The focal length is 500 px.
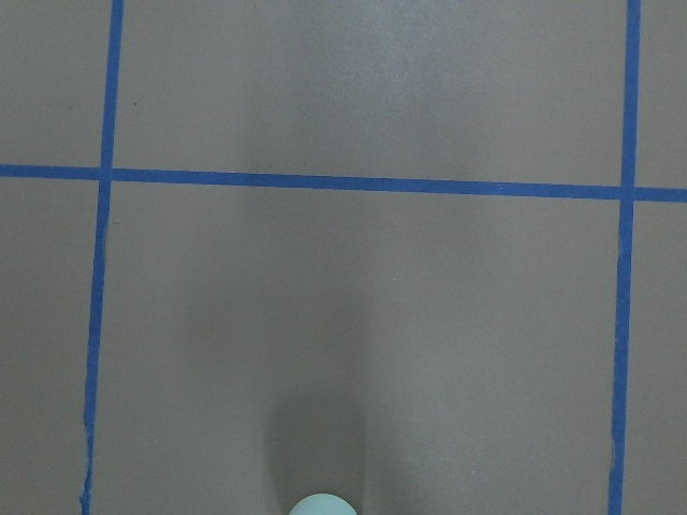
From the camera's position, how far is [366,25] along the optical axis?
1.260 ft

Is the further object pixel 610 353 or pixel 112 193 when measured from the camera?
pixel 112 193

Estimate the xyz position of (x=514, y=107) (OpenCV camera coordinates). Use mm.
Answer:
(130, -112, 376)

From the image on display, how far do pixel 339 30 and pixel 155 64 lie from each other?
14.9 centimetres

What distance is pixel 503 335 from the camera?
1.224ft

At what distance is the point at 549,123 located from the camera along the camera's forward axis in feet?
1.227

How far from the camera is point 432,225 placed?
0.378m

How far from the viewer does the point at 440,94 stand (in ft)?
1.245

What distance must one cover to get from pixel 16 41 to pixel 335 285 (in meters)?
0.329

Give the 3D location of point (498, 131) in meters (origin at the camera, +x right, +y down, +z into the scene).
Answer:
(0.118, -0.094, 0.376)

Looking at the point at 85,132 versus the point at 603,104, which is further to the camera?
the point at 85,132

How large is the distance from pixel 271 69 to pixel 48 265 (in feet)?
0.777

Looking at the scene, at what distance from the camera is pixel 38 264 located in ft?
1.302

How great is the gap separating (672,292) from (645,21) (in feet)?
0.669

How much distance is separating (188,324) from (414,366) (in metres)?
0.179

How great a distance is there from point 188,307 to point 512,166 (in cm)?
27.2

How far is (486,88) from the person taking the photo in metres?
0.377

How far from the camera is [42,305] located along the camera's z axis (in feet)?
1.298

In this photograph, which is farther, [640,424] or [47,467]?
[47,467]

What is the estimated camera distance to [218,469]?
383 millimetres

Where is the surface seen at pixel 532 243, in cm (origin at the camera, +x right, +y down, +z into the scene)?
(14.2, -1.0, 37.3)
